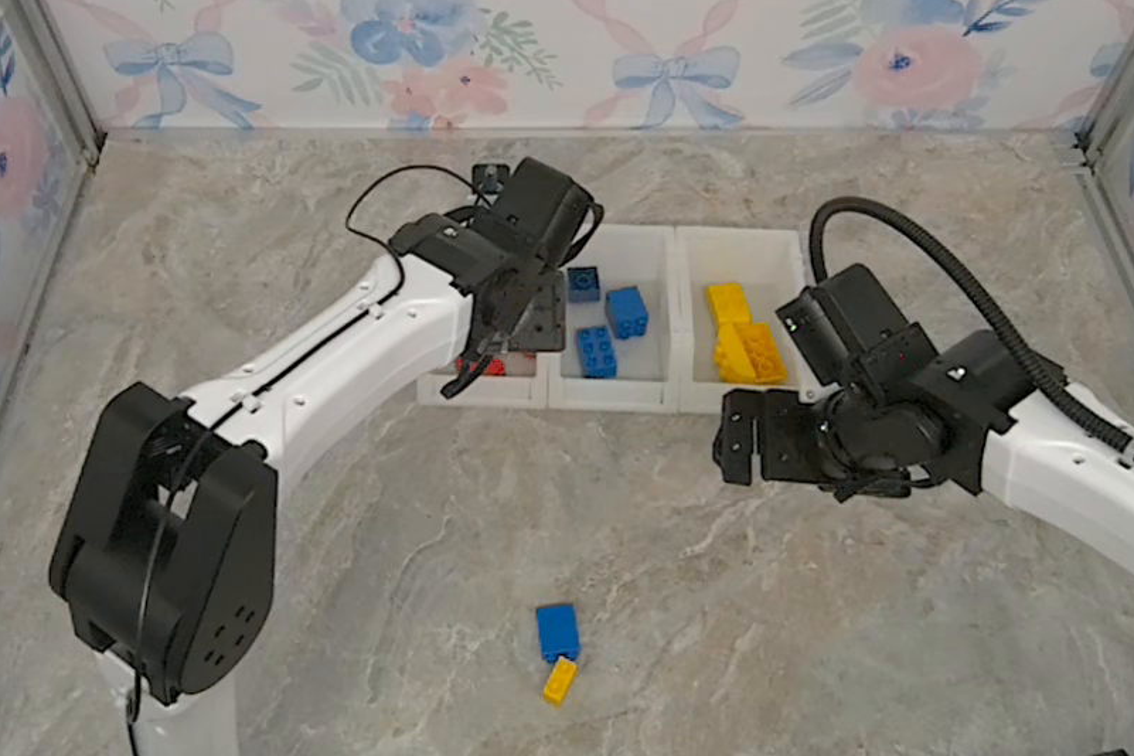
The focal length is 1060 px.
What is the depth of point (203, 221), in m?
1.155
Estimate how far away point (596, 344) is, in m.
1.031
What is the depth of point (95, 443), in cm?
49.9
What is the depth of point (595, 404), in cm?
99.4
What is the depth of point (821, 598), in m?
0.894
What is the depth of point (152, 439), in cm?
48.9
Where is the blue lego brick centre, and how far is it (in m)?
(561, 632), 0.870 m
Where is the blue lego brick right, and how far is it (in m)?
(627, 306), 1.052 m
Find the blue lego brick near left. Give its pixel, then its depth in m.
(599, 360), 1.018 m
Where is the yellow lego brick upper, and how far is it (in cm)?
(732, 306), 106.0 cm
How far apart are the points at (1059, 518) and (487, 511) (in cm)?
51.6
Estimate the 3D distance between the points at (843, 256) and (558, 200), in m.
0.522
